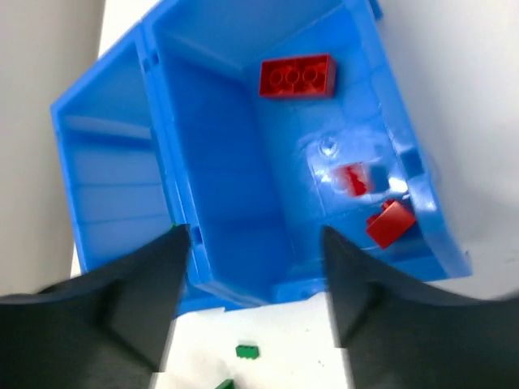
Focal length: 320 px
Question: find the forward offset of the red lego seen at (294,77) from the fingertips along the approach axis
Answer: I'd say 17.2 centimetres.

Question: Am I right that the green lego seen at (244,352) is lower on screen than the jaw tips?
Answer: Yep.

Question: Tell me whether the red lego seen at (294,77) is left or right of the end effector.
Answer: Right.

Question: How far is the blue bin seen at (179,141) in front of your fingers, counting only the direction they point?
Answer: That'd be 8.9 centimetres.

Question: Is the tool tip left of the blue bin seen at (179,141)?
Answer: Nope

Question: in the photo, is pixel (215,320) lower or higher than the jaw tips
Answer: In the photo, pixel (215,320) appears lower than the jaw tips.

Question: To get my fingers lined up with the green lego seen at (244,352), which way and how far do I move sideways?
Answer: 1.7 centimetres left.

